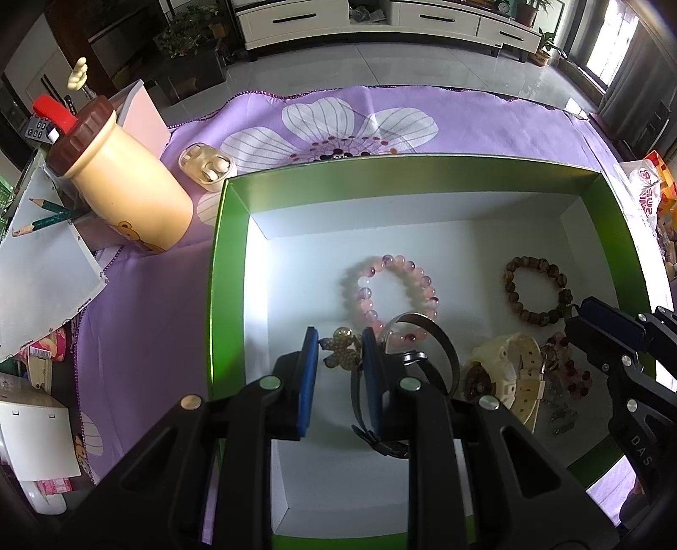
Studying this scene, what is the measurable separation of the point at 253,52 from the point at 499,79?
147.3cm

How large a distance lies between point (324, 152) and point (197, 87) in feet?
4.778

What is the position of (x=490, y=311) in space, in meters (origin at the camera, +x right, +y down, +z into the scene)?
(0.107, 0.031, 0.160)

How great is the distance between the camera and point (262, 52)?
1104 millimetres

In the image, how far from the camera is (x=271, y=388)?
77 mm

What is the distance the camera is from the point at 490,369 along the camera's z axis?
11.5cm

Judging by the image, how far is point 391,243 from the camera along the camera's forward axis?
18.3 centimetres

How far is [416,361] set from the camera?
0.137 m

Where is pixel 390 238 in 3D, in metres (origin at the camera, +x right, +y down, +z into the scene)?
(0.037, -0.021, 0.184)

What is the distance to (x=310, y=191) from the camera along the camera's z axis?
0.141 metres

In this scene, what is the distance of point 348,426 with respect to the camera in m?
0.141

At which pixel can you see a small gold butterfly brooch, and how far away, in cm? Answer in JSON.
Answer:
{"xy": [341, 351], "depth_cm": 12.3}

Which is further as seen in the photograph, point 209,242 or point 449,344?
point 209,242

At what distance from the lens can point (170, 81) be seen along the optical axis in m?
0.919

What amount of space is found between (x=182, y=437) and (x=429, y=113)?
32.1 cm

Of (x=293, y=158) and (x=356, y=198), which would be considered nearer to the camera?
(x=356, y=198)

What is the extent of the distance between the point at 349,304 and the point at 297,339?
0.041m

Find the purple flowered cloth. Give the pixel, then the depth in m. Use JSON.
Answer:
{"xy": [139, 321], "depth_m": 0.173}

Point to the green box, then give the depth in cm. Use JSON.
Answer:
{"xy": [228, 270], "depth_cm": 11.9}

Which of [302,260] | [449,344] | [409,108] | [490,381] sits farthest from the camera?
[409,108]
